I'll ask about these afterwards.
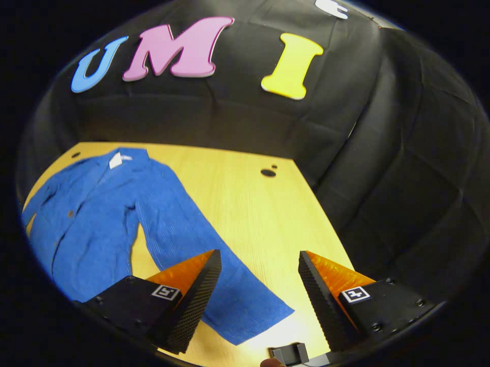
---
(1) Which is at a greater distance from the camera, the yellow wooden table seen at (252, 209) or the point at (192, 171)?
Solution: The point at (192, 171)
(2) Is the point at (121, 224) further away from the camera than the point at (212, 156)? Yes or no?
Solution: No
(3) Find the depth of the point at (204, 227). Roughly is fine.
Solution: 30cm
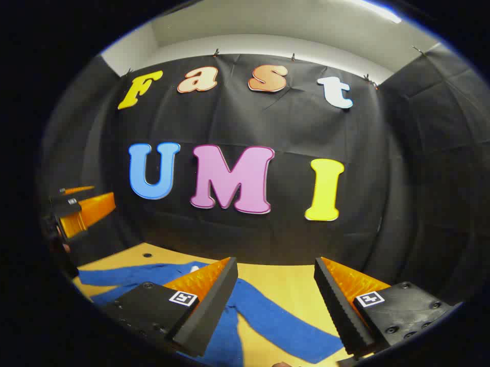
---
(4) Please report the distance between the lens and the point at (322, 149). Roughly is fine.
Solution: 65cm
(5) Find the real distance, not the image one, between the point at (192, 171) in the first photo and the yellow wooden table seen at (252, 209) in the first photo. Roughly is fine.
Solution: 23cm
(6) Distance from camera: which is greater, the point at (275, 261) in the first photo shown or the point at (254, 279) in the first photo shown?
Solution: The point at (275, 261) in the first photo shown
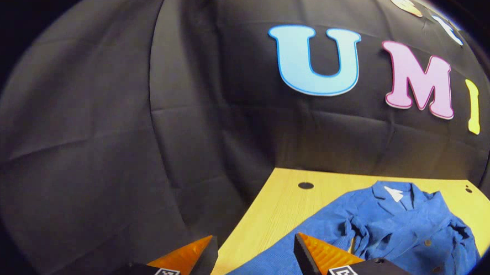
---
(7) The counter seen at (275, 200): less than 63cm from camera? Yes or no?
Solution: Yes
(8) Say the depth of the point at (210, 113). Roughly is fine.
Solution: 72cm
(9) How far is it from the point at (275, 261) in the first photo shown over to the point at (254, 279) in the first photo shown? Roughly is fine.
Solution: 6cm
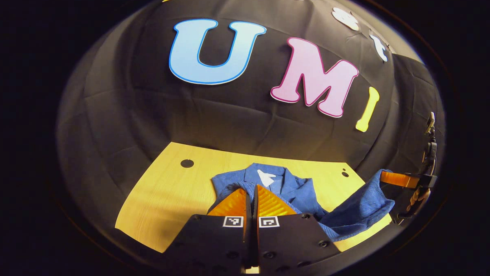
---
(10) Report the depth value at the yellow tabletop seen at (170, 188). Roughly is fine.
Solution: 35cm
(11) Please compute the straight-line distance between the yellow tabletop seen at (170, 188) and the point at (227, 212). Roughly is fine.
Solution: 37cm
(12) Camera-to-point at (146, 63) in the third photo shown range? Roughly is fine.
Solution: 57cm
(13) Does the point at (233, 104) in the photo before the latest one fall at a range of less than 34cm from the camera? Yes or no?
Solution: No
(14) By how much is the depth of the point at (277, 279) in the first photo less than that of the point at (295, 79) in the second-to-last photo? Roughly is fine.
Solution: 36cm
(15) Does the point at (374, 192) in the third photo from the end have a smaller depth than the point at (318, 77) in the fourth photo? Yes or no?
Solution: No
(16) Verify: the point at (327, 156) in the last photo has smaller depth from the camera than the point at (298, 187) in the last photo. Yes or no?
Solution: No
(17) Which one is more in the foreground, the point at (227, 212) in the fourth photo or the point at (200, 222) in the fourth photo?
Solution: The point at (200, 222) in the fourth photo
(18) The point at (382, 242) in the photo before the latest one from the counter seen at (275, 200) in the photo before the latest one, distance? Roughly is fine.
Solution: 31cm
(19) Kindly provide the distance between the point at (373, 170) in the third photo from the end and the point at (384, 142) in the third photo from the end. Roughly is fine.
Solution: 21cm
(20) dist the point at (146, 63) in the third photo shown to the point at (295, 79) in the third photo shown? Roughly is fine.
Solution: 57cm
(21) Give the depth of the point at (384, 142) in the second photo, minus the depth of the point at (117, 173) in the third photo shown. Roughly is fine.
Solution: 14cm
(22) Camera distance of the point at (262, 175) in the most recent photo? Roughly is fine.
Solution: 49cm
